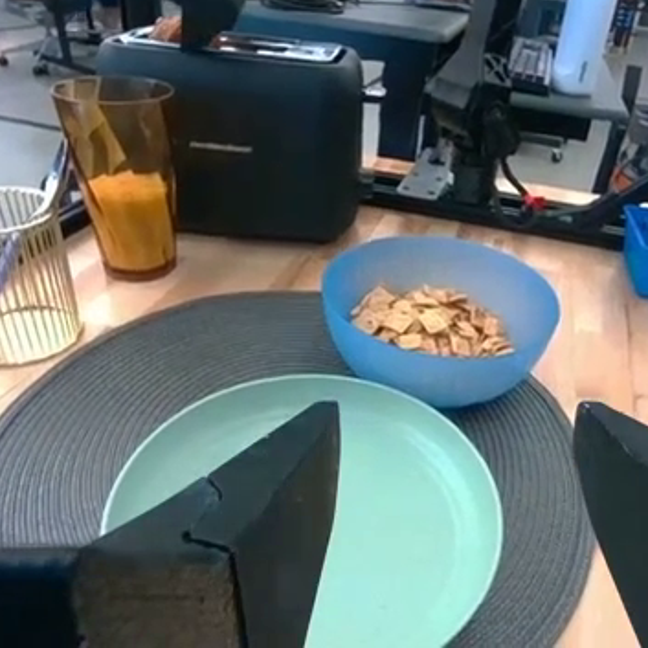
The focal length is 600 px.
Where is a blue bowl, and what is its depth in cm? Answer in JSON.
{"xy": [406, 263], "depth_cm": 51.4}
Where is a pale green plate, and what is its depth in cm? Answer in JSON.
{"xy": [413, 547], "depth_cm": 31.3}
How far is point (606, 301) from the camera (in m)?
0.580
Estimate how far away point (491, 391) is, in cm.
40.1
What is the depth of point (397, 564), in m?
0.304
